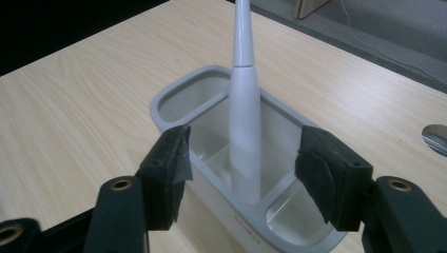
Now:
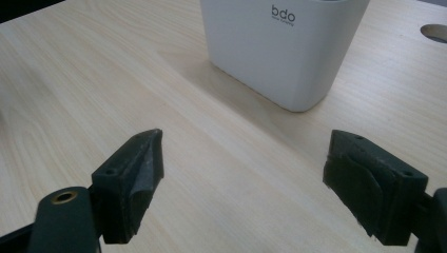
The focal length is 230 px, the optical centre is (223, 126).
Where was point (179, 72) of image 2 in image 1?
hidden
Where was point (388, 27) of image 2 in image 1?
[386, 126]
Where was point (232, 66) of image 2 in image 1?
[203, 197]
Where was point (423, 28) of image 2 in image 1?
[426, 128]
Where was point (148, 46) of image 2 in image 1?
[117, 141]
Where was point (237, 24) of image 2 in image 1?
[201, 186]
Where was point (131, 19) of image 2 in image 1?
[104, 95]
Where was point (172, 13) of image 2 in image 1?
[150, 88]
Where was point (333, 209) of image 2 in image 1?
out of view
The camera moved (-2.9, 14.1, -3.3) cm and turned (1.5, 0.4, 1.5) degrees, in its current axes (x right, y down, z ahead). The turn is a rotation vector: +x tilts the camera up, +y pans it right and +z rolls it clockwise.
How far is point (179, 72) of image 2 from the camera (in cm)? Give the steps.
Match in image 1: hidden, so can't triangulate
Depth ≈ 28.1 cm
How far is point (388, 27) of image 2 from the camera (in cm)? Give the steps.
Match in image 1: (386, 126)
Lens distortion: small
With the camera's turn undone = (386, 126) rotated by (-1.5, -0.4, -1.5) degrees = (384, 128)
Disparity in y = 128 - 27 = 101 px
Pixels from centre = 128 - 126 = 2 px
Depth = (focal length · move down - pixels from centre · move ahead) / disparity = (230 · 14.1 - 2 · (-3.3)) / 101 = (3243 - (-6.6)) / 101 = 3249.6 / 101 = 32.2 cm
